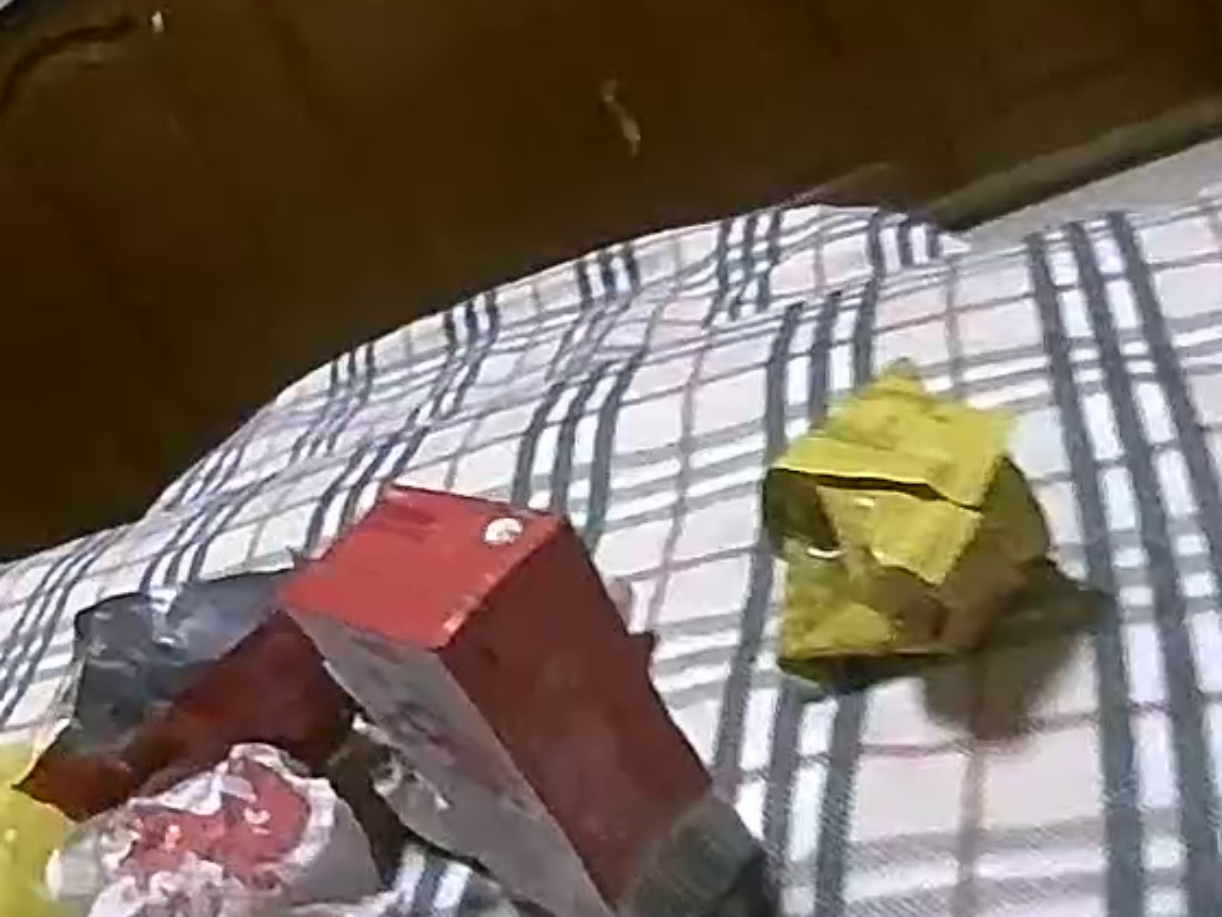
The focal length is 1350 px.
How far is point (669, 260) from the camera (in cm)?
62.4
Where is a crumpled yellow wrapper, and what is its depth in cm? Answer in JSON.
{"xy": [905, 526], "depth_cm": 23.3}
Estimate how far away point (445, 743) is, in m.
0.22
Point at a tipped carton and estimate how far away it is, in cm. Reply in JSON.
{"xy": [534, 722], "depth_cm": 20.6}
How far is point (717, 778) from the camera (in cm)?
26.6
